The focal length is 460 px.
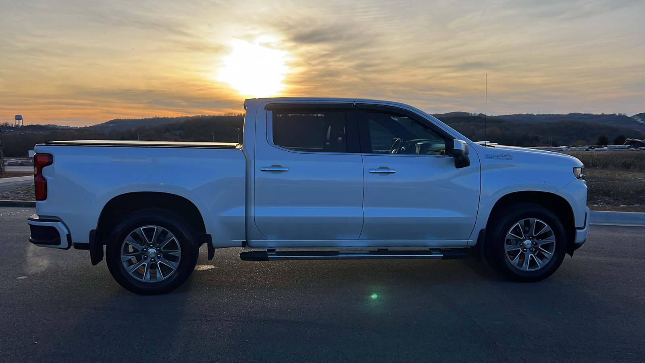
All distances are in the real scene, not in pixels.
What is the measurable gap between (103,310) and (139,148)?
1604 mm

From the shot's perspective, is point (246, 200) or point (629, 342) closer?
point (629, 342)

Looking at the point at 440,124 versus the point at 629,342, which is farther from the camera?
the point at 440,124

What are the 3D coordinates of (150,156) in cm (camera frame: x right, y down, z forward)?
(-175, -26, 463)

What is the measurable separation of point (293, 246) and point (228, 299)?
34.2 inches

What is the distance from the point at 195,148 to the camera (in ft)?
15.4

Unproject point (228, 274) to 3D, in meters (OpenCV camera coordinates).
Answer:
(-1.12, 1.10, 5.43)

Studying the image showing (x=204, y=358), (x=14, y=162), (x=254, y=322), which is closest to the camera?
(x=204, y=358)

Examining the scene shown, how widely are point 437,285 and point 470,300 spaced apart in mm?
530

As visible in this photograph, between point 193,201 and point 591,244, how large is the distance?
5943 mm

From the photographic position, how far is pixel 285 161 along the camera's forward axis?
4.76 m

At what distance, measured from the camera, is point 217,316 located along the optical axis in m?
4.11

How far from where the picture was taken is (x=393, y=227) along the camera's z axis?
16.1ft

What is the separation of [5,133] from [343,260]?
79.7 meters

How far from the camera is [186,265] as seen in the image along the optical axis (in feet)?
15.5

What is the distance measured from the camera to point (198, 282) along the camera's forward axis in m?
5.12

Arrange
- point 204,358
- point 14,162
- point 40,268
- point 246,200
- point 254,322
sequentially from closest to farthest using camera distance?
1. point 204,358
2. point 254,322
3. point 246,200
4. point 40,268
5. point 14,162

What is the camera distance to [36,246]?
672 cm

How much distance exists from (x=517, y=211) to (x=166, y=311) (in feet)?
12.6

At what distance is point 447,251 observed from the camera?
199 inches

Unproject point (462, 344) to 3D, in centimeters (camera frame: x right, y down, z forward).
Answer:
(111, 128, 360)

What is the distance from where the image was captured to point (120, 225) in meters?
4.63

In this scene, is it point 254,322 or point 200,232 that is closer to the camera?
point 254,322
